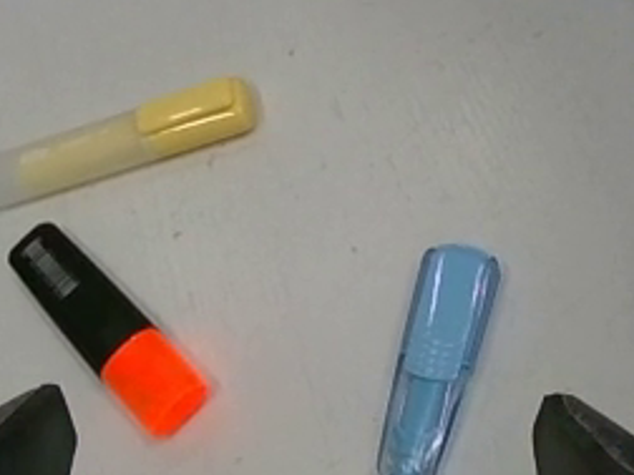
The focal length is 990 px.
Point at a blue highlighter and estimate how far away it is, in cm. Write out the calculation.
Location: (456, 282)
Edges: (398, 359), (466, 378)
Apparent size = √((466 - 398)² + (378 - 359)²) = 71 px
True size ≈ 2.3 cm
Depth = focal length × true size / apparent size = 990 × 2.3 / 71 = 32.1 cm
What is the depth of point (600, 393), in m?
0.318
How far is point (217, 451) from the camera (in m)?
0.345
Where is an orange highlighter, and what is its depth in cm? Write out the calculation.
Location: (94, 312)
Edges: (79, 353), (133, 304)
Apparent size = √((133 - 79)² + (353 - 304)²) = 73 px
True size ≈ 2.6 cm
Depth = focal length × true size / apparent size = 990 × 2.6 / 73 = 35.3 cm
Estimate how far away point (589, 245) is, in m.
0.338
